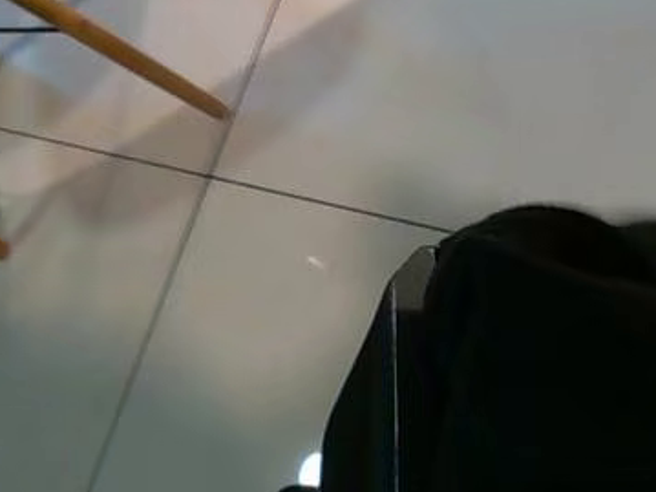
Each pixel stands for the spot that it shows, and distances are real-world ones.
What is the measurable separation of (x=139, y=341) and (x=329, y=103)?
347 millimetres

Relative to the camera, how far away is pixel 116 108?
3.139 feet

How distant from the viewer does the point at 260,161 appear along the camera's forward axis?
82.3cm

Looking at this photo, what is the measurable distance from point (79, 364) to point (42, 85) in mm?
388

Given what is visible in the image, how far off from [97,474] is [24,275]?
0.275 meters

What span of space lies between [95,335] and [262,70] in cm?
36.7

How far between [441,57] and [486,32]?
5.6 cm

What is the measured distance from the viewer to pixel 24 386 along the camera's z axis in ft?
3.070

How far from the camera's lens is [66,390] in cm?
90.1

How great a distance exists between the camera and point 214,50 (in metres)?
0.884

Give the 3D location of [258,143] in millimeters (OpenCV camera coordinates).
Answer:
(-78, -116, 825)

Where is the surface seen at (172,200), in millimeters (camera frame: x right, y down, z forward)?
(-185, -57, 892)

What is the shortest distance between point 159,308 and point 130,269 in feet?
0.219

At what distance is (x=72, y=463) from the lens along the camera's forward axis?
87.6cm

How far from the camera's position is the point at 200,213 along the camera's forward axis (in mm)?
868

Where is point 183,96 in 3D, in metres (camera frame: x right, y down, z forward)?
(-0.171, -0.178, 0.870)

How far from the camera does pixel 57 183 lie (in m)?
0.971

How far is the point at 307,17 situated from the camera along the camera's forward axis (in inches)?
32.67
